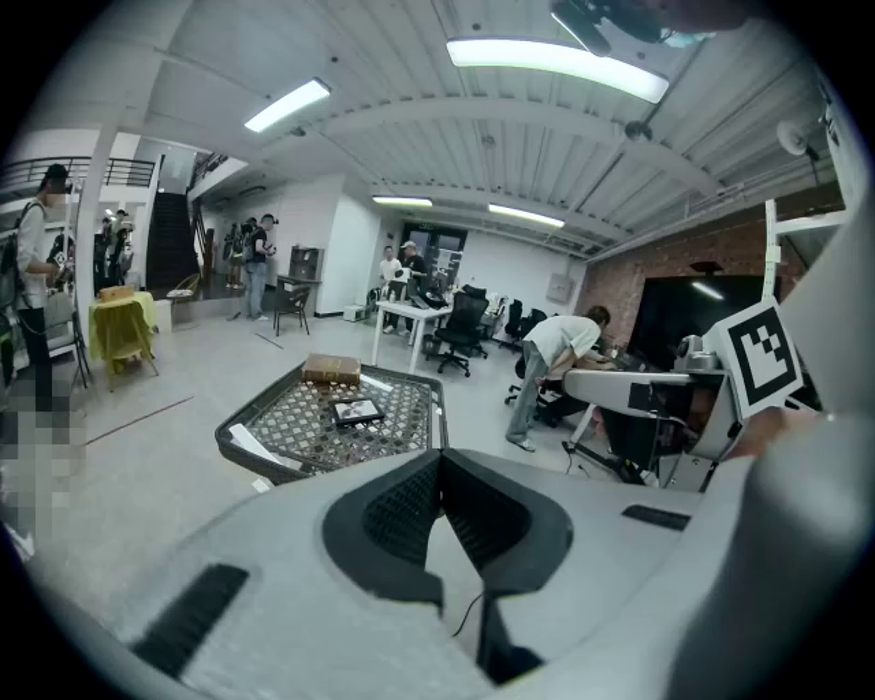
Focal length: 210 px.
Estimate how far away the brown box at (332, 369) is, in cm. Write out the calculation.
True size ≈ 21.8 cm
Endpoints: (302, 368), (360, 370)
Size in pixels = √((360 − 302)² + (370 − 368)²) = 58 px
Depth = focal length × true size / size in pixels = 210 × 21.8 / 58 = 78.9 cm
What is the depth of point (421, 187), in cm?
337.8
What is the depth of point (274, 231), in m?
3.468
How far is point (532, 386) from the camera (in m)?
1.590
